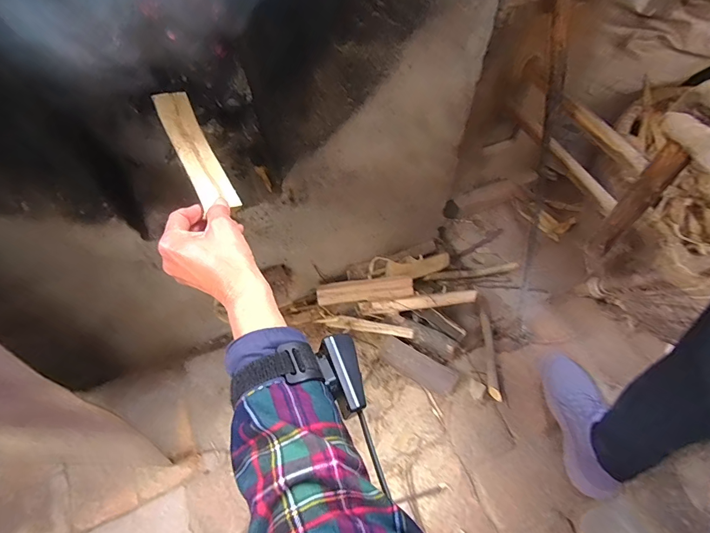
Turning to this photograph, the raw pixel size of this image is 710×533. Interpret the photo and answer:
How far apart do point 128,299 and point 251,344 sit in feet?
1.441

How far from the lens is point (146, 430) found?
72.7cm

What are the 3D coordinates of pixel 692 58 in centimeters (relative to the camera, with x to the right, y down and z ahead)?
(66.0, -40.6, 72.8)

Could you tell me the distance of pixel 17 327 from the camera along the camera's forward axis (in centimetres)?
54.8

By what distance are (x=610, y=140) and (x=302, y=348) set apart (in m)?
0.553

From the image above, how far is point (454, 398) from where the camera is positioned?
2.426 ft

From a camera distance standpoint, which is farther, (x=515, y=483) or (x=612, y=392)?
(x=612, y=392)

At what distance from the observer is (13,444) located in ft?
2.084

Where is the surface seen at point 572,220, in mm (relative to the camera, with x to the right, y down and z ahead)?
(538, -114, 922)

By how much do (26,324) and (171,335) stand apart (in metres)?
0.237

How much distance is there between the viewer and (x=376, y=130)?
54.2 centimetres

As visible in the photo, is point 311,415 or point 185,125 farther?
point 185,125

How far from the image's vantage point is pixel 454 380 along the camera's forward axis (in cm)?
73.3

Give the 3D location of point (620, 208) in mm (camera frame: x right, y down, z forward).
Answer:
(394, -86, 554)

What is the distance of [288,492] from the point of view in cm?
22.6

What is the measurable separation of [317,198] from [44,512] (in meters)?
0.743

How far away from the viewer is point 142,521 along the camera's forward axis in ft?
2.142

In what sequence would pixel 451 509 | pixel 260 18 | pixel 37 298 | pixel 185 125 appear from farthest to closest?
pixel 451 509 → pixel 37 298 → pixel 185 125 → pixel 260 18

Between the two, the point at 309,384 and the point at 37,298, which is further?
the point at 37,298

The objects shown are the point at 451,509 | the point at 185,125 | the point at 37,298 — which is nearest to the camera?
the point at 185,125

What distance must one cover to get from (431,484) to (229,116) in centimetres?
73.9

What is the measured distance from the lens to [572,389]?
69.5 centimetres

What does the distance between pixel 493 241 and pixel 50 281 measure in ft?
2.844
